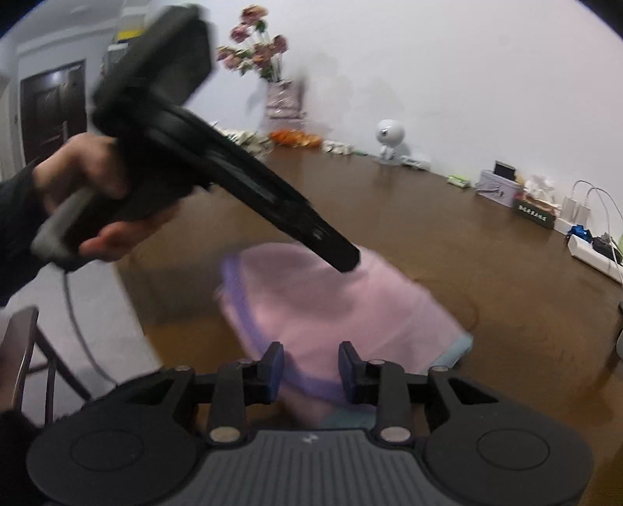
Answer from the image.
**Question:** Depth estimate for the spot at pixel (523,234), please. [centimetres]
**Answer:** 42.0

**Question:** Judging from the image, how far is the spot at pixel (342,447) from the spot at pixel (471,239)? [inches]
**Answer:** 15.6

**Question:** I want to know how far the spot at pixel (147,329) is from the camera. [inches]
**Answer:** 7.6

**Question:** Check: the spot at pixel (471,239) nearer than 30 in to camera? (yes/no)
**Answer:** yes

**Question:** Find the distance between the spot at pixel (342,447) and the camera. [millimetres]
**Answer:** 51

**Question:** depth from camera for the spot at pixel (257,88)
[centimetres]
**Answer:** 112.0

